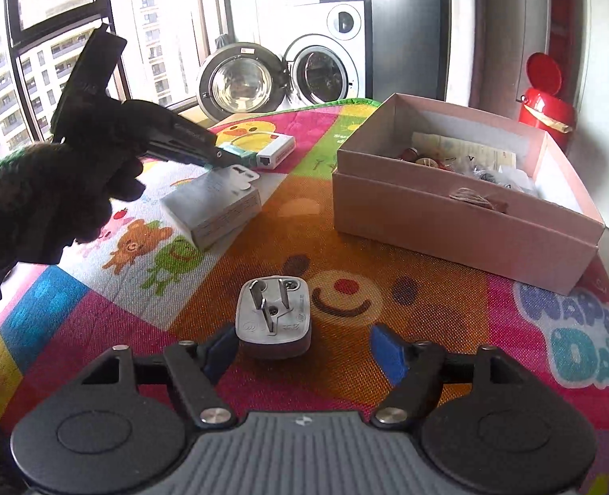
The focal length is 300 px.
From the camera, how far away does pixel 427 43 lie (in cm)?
90.5

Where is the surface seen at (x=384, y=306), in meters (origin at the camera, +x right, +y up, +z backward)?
(0.050, -0.037, -0.179)

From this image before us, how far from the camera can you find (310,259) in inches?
8.45

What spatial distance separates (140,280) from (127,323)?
41mm

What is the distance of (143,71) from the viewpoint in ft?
5.463

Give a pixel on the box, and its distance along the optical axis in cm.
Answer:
(460, 210), 17.1 cm

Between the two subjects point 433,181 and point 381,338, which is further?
point 433,181

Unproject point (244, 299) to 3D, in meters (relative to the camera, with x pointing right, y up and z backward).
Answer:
(-0.031, -0.027, -0.150)

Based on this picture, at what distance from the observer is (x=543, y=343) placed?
140mm

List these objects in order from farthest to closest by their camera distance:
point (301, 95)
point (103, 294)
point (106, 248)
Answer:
point (301, 95) > point (106, 248) > point (103, 294)

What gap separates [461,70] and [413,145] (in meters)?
0.939

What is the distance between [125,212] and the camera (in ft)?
0.923

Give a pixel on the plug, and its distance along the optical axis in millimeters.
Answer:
[275, 317], 138 millimeters

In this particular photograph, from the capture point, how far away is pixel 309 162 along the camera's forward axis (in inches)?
12.91

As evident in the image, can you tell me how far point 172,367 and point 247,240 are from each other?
0.166m

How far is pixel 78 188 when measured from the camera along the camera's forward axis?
0.477 ft

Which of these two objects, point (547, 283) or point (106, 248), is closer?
point (547, 283)

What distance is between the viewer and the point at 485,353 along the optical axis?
79 millimetres

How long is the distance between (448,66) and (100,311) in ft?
4.206
